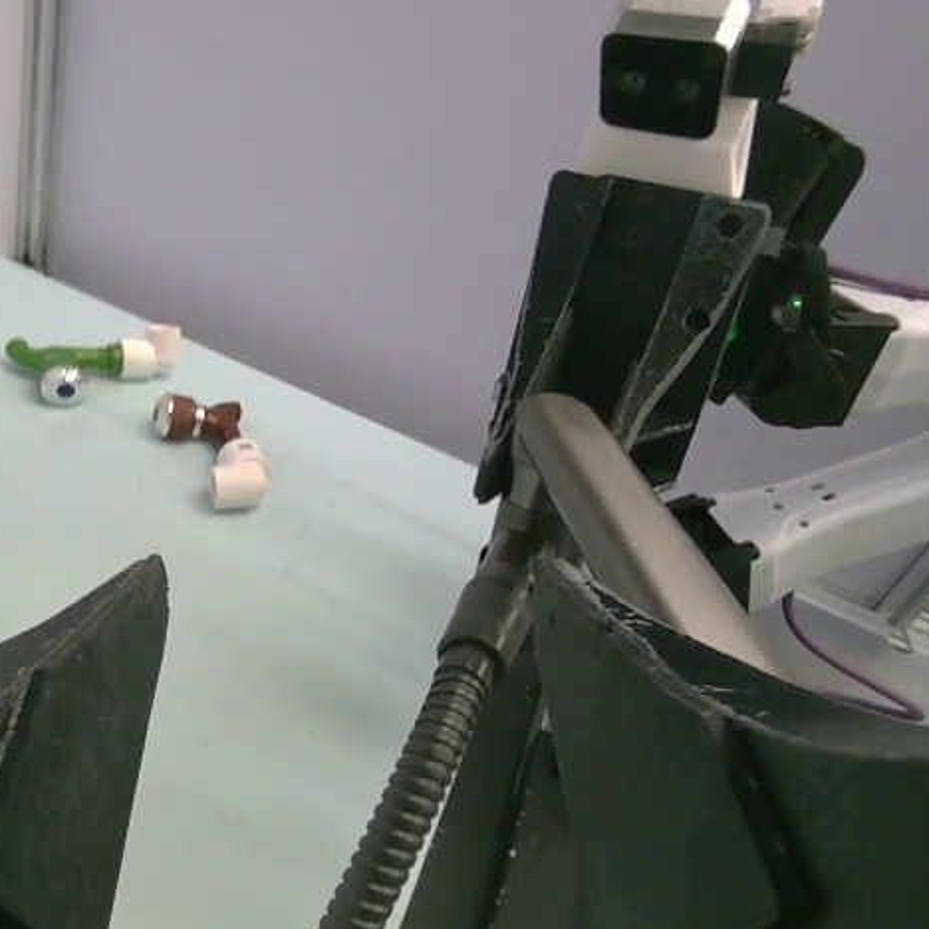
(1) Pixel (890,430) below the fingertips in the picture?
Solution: No
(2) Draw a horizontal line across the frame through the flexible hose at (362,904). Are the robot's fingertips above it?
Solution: Yes
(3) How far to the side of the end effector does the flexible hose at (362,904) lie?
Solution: 0.3 centimeters right
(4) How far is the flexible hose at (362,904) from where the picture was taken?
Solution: About 16.9 centimeters
